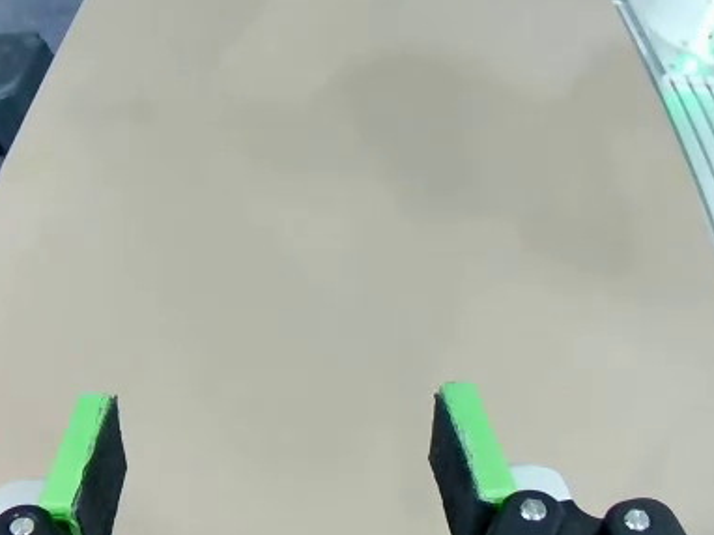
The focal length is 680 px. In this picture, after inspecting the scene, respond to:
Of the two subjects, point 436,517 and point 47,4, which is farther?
point 47,4

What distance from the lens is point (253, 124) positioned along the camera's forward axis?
0.562 metres

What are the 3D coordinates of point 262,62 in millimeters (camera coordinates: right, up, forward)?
(-86, 191, 610)

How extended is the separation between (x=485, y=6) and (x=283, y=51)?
0.224 metres

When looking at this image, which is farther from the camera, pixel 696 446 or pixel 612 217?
pixel 612 217

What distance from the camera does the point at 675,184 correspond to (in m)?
0.534

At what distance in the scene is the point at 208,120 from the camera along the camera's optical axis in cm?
56.3

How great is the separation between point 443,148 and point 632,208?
163 mm

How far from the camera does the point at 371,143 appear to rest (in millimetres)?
552

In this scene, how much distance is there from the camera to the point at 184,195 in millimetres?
514

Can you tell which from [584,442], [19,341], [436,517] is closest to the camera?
[436,517]

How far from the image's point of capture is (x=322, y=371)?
0.434m

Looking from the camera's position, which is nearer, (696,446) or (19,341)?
(696,446)

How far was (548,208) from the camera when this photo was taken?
515 millimetres

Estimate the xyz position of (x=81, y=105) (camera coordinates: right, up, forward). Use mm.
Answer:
(-252, 148, 576)

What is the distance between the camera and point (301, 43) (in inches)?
24.69

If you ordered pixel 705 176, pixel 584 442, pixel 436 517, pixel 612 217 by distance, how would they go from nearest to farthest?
1. pixel 436 517
2. pixel 584 442
3. pixel 612 217
4. pixel 705 176

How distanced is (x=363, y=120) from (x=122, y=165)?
0.675 ft

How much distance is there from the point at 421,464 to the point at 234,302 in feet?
0.551

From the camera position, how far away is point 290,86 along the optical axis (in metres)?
0.589

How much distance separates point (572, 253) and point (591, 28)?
0.995 feet

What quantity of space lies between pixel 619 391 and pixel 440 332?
0.129 meters

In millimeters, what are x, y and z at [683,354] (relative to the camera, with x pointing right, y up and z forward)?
(233, -63, 443)
